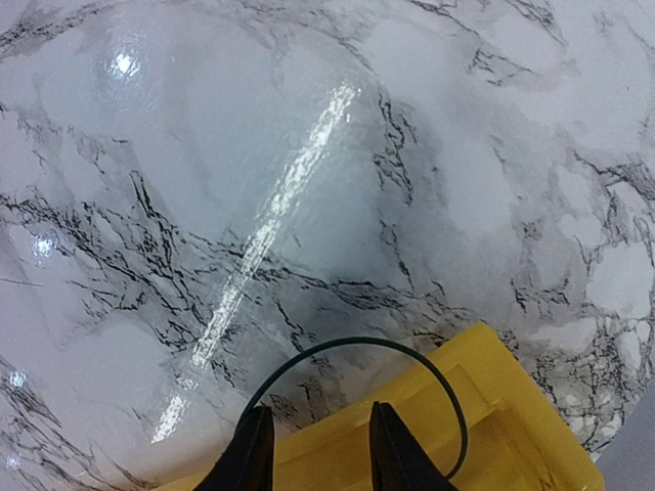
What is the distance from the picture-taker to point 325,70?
0.405 feet

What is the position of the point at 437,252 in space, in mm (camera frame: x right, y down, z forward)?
(45, 4, 130)

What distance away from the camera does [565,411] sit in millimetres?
138

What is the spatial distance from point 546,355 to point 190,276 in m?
0.16

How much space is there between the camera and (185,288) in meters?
0.14

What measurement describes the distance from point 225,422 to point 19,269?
0.13 meters

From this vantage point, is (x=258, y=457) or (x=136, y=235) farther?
(x=136, y=235)

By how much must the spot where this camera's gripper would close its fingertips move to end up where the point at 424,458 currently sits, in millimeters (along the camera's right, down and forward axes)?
(22, -5, -29)

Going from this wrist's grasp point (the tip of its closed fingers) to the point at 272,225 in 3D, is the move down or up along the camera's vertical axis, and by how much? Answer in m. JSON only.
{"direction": "up", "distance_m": 0.058}

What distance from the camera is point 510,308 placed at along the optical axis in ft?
0.43

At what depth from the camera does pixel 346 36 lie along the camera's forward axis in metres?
0.12

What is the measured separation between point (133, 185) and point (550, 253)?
0.581ft

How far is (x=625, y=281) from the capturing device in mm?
129

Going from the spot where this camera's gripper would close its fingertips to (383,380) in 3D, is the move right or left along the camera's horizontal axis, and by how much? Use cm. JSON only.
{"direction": "right", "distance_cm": 2.5}

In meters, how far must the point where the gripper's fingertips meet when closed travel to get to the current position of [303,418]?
0.05

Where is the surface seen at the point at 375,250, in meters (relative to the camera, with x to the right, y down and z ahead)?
(0.021, 0.003, 0.131)

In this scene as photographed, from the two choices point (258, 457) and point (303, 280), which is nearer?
point (258, 457)

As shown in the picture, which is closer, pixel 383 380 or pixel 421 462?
pixel 421 462

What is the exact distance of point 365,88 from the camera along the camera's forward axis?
0.406ft

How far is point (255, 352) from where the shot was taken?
0.14 m

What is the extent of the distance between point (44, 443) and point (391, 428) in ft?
0.73

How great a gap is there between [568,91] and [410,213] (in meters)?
0.10

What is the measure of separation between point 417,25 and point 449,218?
3.12 inches

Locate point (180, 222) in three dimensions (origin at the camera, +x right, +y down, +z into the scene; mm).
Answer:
(-54, -8, 132)

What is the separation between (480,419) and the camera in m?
0.09
